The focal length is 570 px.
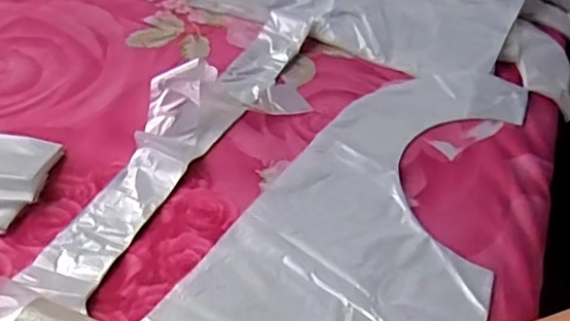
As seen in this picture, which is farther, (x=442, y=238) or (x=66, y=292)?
(x=442, y=238)

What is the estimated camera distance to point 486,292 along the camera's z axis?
41.7 cm

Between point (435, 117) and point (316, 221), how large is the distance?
18.3 centimetres

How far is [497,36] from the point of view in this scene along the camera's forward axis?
25.48 inches

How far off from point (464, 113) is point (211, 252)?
0.298 m

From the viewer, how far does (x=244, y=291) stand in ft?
1.338

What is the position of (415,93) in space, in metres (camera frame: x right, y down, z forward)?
(0.134, -0.069, 0.583)

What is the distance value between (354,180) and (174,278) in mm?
172

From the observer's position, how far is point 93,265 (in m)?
0.413

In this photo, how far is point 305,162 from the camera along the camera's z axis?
0.501 metres

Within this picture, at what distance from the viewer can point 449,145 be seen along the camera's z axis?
53.8 centimetres

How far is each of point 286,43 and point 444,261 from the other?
306mm

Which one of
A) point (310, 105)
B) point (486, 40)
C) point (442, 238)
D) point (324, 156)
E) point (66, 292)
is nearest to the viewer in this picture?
point (66, 292)

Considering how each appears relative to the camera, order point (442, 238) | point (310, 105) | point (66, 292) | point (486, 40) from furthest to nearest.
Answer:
point (486, 40)
point (310, 105)
point (442, 238)
point (66, 292)

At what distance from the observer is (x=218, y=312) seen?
39.4 cm

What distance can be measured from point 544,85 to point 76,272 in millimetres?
503

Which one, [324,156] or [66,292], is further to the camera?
[324,156]

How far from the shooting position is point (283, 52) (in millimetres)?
615

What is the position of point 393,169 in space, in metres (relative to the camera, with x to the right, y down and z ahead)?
(0.095, 0.008, 0.500)

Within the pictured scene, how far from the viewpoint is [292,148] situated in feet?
1.707

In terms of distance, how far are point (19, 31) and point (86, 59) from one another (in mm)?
85

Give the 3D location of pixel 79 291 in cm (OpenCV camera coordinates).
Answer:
(-13.7, 8.8, 39.5)

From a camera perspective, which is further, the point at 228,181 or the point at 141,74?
the point at 141,74
